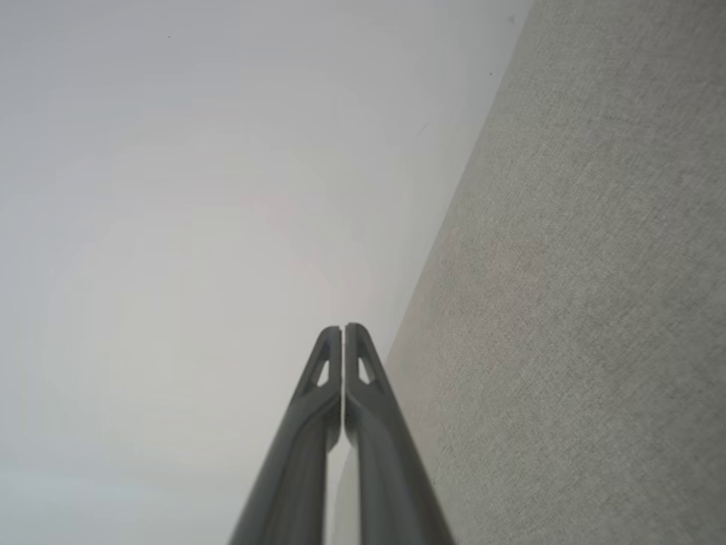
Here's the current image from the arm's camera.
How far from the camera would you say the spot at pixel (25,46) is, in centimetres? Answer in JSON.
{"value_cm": 41.7}
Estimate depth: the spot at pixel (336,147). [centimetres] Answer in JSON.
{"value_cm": 55.0}
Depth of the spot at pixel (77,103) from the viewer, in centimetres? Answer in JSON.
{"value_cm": 45.8}
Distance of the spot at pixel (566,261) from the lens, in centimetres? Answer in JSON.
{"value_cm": 21.1}
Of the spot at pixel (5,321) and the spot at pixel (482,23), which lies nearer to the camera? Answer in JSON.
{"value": "spot at pixel (482,23)"}
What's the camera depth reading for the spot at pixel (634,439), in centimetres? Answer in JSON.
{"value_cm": 15.8}
